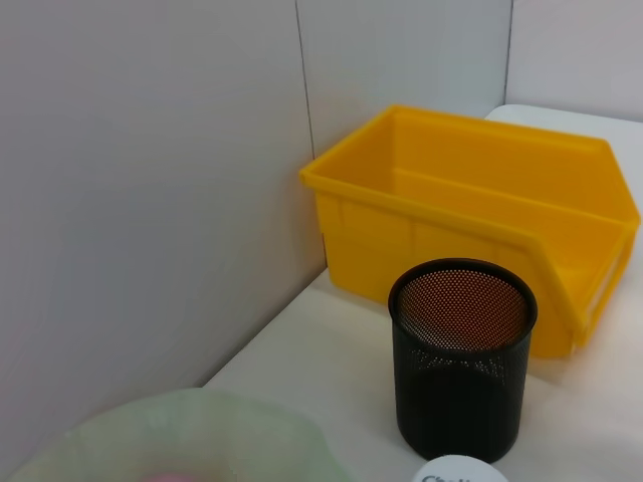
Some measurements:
Which one is less deep in the scene, the spot at pixel (31, 110) or the spot at pixel (151, 314)?
The spot at pixel (31, 110)
So how far away from us is the pen holder at (462, 356) in this picture?
~32.1 centimetres
What's the range from the camera to the grey panelled wall at (151, 201)?
~37.6 centimetres
Can you tell me which is farther away, the spot at pixel (451, 47) or the spot at pixel (351, 223)?
The spot at pixel (451, 47)
